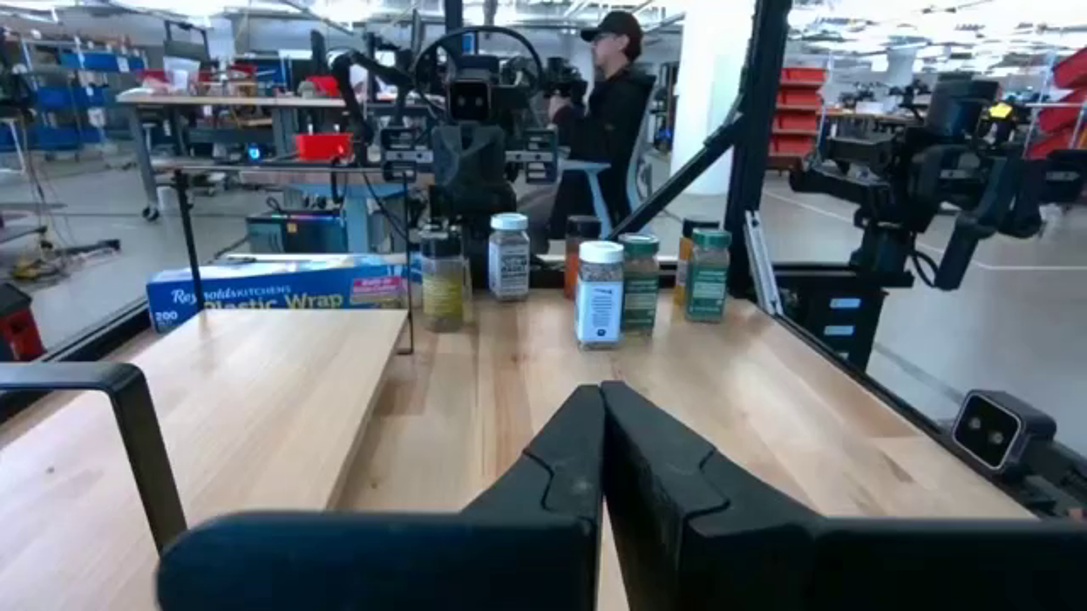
Would a ruler show the white-lidded jar at [598, 306] as wider than 2 cm? yes
Length of the white-lidded jar at [598, 306]? Probably 11.3 cm.
Can you tell how far the blue box at [262, 280] is from the camera? I'd say 60.8 cm.
